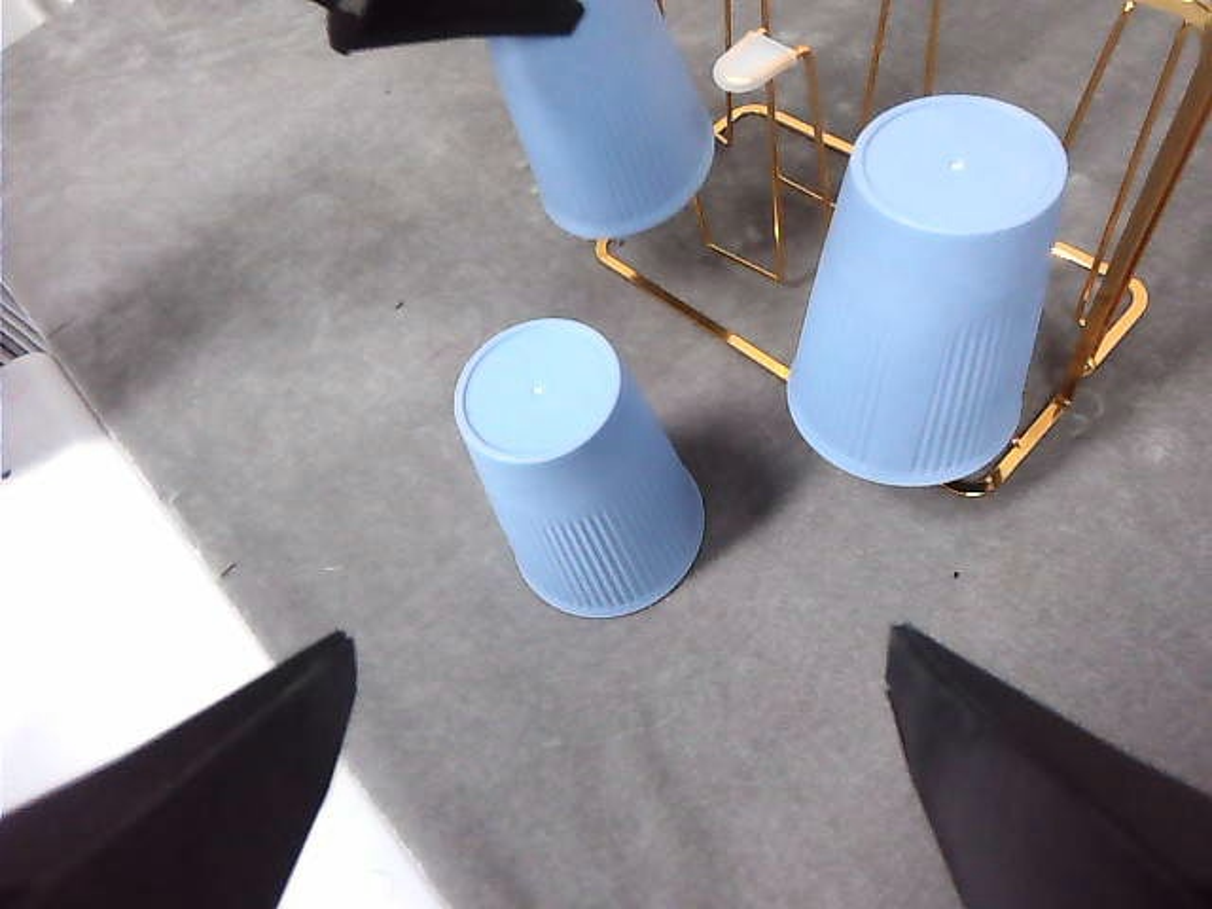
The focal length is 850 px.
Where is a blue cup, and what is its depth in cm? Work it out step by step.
Position in the image: (595, 500)
Edge pixels: (493, 504), (661, 431)
Size in the image = sqrt((661 - 493)**2 + (504 - 431)**2) = 183 px
Physical size ~ 6.3 cm
Depth = focal length * physical size / size in the image = 850 * 6.3 / 183 = 29.3 cm
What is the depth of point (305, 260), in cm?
48.2
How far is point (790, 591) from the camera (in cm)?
33.3
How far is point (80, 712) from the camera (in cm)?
37.0
